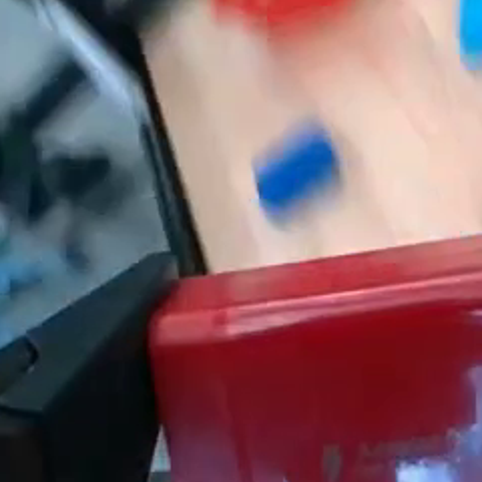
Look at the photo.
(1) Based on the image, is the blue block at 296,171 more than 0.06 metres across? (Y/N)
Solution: N.
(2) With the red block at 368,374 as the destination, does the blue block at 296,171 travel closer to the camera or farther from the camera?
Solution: Closer.
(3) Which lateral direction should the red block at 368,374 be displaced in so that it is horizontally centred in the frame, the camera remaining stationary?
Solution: Left.
